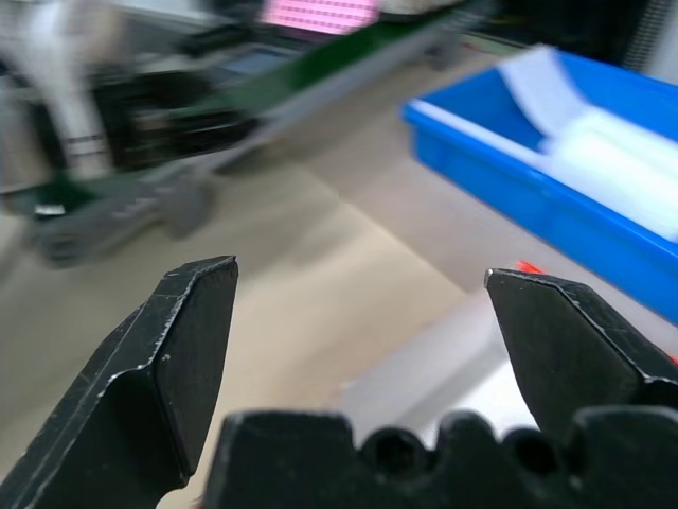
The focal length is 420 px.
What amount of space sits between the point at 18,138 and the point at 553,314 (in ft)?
0.895

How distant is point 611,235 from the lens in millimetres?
285

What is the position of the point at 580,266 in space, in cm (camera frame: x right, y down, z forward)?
(19.0, 1.1, 32.3)

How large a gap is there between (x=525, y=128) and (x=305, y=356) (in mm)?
346

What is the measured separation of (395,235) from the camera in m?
0.370

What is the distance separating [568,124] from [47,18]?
449mm

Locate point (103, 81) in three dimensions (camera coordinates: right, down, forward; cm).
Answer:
(-13.1, -9.7, 23.5)

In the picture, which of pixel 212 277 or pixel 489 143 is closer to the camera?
pixel 212 277

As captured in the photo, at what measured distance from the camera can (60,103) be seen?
22.5 centimetres

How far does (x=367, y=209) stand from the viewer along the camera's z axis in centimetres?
39.8

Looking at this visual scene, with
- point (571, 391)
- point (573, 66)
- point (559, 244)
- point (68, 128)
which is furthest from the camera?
point (573, 66)

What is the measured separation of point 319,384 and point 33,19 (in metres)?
0.255

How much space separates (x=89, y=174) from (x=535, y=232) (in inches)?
12.86

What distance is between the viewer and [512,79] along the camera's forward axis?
1.477 ft

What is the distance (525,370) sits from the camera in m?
0.086

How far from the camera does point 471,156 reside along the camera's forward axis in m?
0.353

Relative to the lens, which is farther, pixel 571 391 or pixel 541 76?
pixel 541 76

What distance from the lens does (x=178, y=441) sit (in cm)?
6.3

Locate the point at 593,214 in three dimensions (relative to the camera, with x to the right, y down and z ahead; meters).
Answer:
(0.176, -0.026, 0.283)

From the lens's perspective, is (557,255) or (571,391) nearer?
(571,391)

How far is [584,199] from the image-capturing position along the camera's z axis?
288 mm

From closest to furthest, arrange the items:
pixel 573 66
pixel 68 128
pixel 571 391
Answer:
1. pixel 571 391
2. pixel 68 128
3. pixel 573 66

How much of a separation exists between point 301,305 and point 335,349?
1.93 inches
